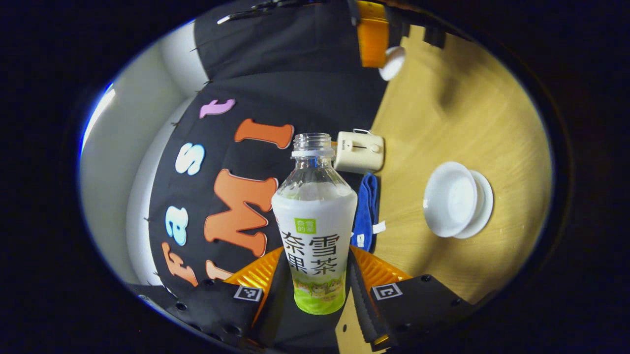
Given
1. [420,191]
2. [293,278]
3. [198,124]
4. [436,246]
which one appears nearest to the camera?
[293,278]

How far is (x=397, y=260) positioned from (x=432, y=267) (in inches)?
5.05

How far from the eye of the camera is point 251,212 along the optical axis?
60.1 cm

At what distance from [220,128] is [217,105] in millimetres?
212

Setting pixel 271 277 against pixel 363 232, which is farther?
pixel 363 232

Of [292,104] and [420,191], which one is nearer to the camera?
[420,191]

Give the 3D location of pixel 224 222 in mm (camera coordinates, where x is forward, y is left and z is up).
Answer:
(581, 392, -208)

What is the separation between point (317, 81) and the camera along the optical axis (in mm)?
615

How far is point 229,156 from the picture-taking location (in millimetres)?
709

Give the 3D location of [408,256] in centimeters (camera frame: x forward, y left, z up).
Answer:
(24.9, -19.7, -18.1)

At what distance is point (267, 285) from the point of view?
75mm

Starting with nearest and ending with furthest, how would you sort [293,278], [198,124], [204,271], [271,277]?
1. [271,277]
2. [293,278]
3. [204,271]
4. [198,124]

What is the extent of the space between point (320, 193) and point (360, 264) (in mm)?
72

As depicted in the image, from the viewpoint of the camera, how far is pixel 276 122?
2.270 ft

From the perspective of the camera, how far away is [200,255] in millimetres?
528

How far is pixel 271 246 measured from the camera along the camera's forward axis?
55.6cm

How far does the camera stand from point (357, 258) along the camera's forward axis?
0.109 meters

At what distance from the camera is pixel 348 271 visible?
0.350 feet

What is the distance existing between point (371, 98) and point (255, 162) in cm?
67.6

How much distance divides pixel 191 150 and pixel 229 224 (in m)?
0.601

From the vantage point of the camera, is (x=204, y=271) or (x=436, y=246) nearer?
(x=436, y=246)

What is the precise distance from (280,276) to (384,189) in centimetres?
47.3

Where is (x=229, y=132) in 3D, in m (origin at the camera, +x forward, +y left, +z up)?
(0.726, 0.461, 0.297)
